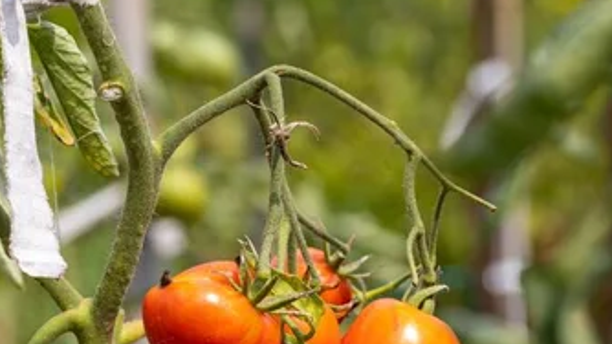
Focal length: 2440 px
**Question:** Compute the depth of the curved plant stem @ (378, 123) in camera coordinates. Report lengths in centimetres. Just the number.
**Answer:** 102.4

**Question:** What's the camera's distance to the spot at (339, 343) in centimetres? Just the number.
**Answer:** 108.3

**Question:** What's the camera's distance to the green leaf @ (74, 92) in centimetres? Just the number.
**Answer:** 100.7

**Question:** Compute the depth of the spot at (195, 284) in camera coordinates. Report lengths in centimetres. Just the number.
**Answer:** 103.4

**Question:** Work out how far the spot at (578, 277) is from the camera's viewpoint. Report lengths in centimetres. Just the number.
**Answer:** 136.9

